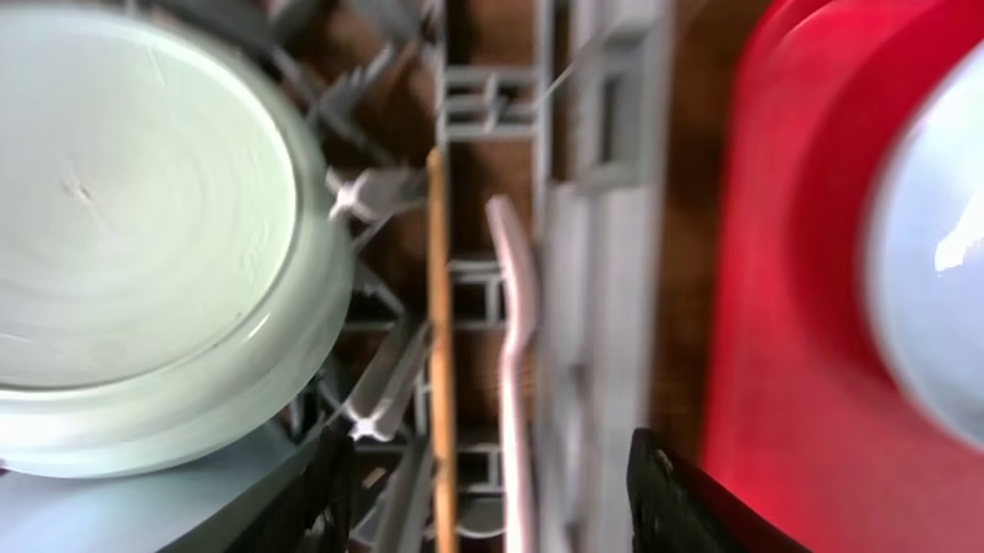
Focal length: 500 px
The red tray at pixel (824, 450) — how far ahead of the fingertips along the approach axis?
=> 0.090 metres
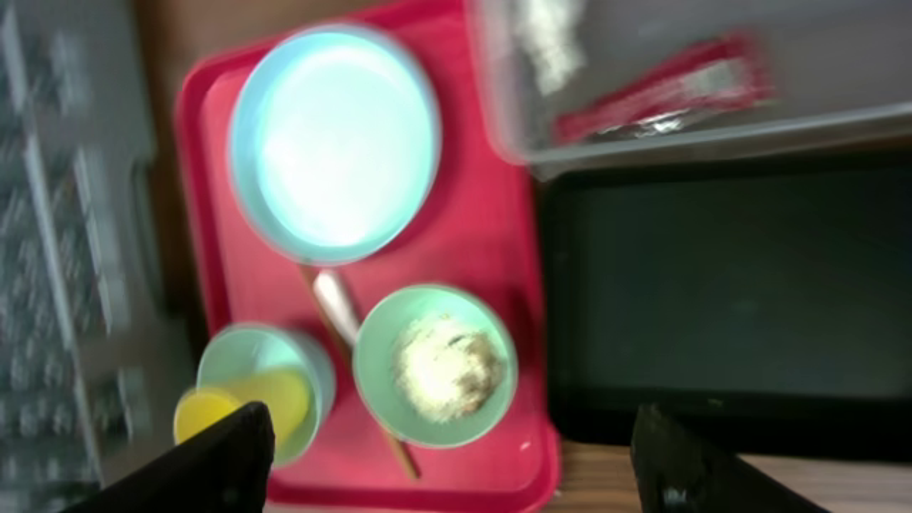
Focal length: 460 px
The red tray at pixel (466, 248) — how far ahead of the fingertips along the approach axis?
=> 0.260 metres
